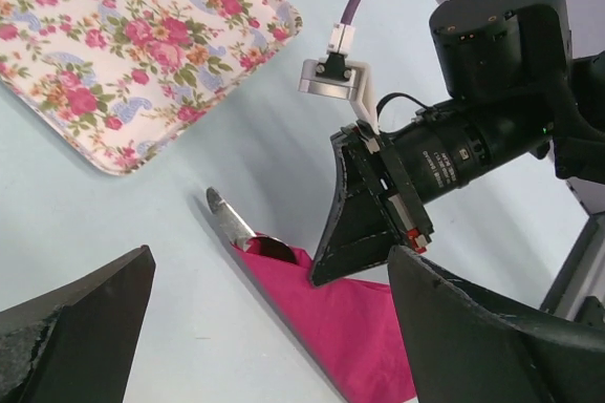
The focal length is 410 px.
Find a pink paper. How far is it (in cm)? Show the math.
Location: (345, 320)
Edges: (302, 342), (377, 283)
Size in pixels = √((377 − 302)² + (342 − 283)²) = 95 px
Real size ≈ 8.5 cm
Depth = focal length × real size / size in pixels = 410 × 8.5 / 95 = 36.7 cm
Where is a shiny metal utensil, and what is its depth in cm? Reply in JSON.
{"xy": [242, 236], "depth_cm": 34.6}
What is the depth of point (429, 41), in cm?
58.8
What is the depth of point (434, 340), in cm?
10.9
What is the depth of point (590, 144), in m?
0.239
